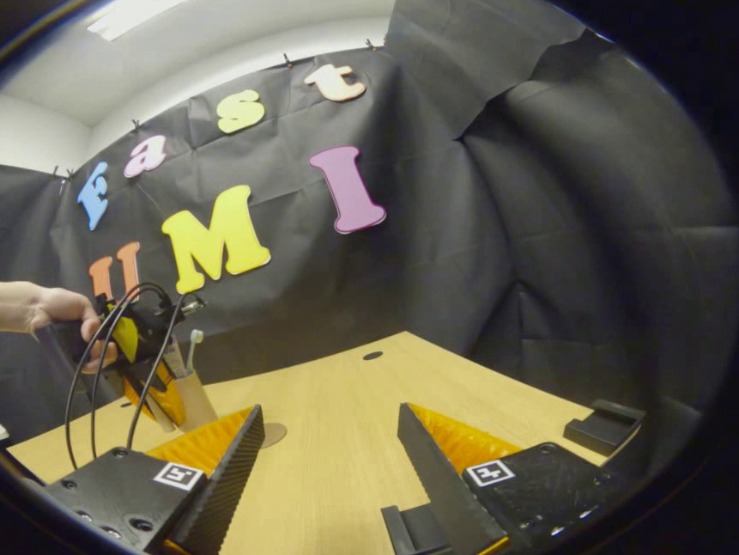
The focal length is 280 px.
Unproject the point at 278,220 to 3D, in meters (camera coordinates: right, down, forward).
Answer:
(-0.274, -0.201, 0.791)

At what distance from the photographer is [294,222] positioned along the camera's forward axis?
0.784m

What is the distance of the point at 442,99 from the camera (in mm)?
707

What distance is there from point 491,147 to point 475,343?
0.627 metres

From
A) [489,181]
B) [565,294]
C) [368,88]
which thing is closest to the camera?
[565,294]

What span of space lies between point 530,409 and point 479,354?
1.670ft

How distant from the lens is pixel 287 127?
86.7cm

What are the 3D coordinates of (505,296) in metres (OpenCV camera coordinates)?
(0.389, 0.058, 0.714)

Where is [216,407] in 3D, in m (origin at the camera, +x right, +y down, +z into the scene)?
(-0.351, 0.352, 0.507)

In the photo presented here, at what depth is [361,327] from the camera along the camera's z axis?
2.572 ft

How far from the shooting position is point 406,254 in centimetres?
77.8

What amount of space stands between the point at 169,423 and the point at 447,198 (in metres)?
0.867

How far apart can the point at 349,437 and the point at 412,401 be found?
11.5 centimetres

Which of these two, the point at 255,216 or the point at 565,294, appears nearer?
the point at 565,294

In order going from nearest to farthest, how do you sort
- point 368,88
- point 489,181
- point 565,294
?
1. point 565,294
2. point 489,181
3. point 368,88

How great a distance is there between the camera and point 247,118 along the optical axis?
88.2 centimetres

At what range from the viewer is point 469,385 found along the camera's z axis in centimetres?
37.1

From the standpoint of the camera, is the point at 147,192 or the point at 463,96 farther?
the point at 147,192

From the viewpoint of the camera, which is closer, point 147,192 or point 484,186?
point 484,186

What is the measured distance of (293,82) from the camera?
0.895 m

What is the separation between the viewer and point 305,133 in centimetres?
84.7

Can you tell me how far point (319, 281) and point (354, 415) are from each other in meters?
0.475

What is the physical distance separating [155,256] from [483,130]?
1201 mm
